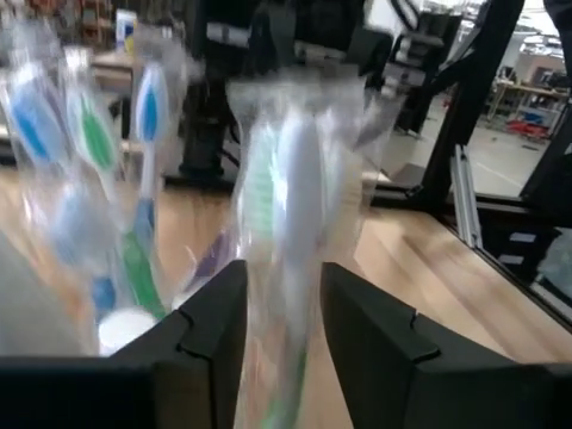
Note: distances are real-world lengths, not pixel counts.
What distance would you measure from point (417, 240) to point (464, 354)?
1.592 feet

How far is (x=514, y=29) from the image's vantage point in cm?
53.2

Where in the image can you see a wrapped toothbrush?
[283, 190]

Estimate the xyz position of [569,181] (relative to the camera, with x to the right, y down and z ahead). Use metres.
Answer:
(0.453, -0.053, 0.660)

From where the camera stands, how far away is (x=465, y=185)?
57.1 cm

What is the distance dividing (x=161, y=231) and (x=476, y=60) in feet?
1.539

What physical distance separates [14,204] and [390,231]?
0.459 m

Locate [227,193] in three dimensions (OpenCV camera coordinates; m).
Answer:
(-0.084, -0.029, 0.540)

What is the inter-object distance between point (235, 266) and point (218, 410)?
4.0 centimetres

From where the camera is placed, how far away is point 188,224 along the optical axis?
1.429 feet

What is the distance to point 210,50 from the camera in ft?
0.986

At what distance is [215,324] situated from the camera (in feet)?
0.223

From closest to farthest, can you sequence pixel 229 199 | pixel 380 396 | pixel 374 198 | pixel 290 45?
pixel 380 396 < pixel 290 45 < pixel 229 199 < pixel 374 198

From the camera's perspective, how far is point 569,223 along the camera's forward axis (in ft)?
2.245

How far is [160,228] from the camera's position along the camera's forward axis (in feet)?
1.367

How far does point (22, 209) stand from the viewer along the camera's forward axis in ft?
1.299

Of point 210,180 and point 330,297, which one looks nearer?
point 330,297

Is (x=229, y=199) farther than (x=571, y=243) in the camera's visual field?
No
